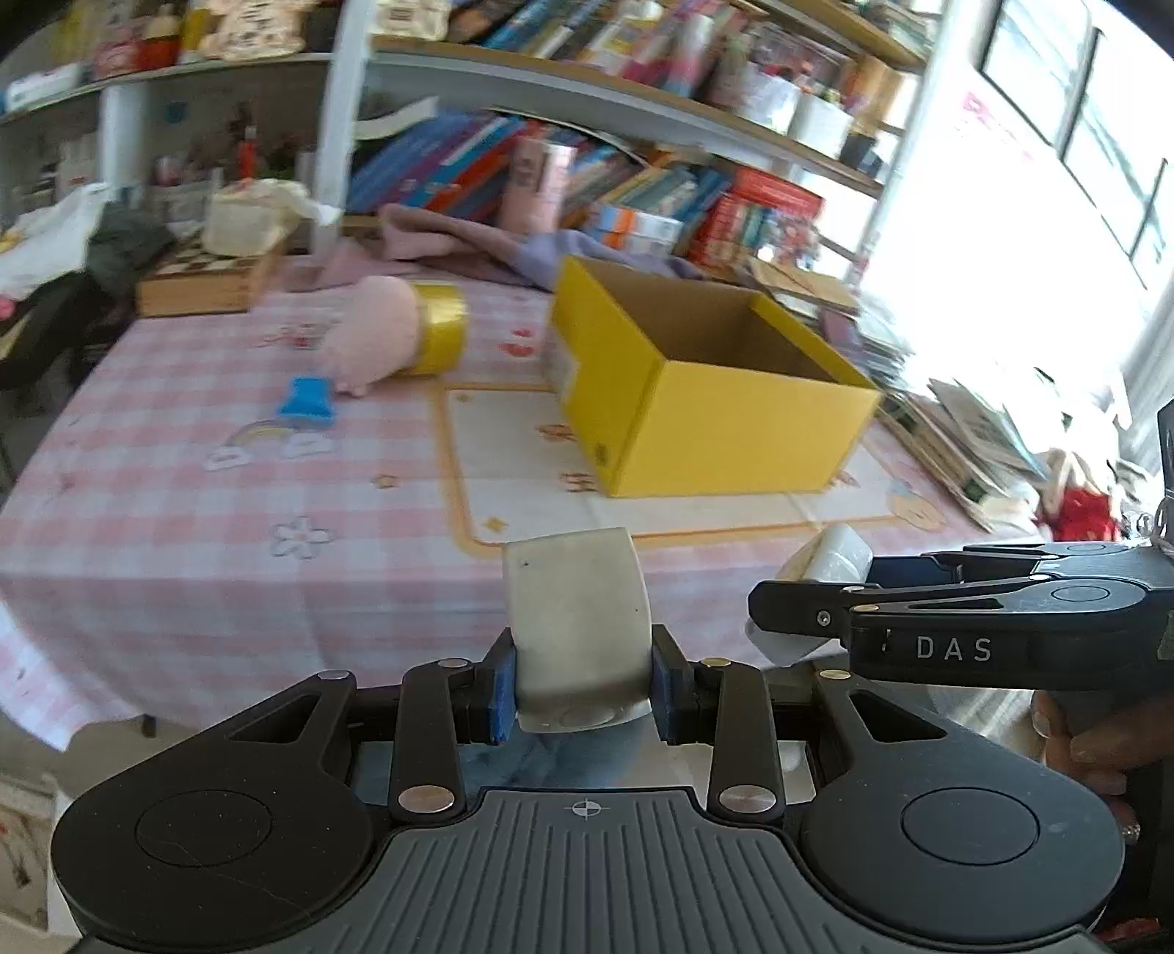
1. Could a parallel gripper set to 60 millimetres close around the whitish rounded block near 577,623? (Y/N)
Y
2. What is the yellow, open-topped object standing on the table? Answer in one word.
Box
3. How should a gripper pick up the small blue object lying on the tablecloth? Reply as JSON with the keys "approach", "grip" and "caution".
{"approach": "from above, with the jaws open on either side of it", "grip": "close gently on two opposite sides", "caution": "avoid bumping the pink object beside it or pinching the tablecloth"}
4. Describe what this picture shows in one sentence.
A black gripper holds a whitish rounded block in front of a table with a pink checked cloth, where a yellow box and a few small items sit before shelves full of books, while a second gripper marked DAS holds another pale object on the right.
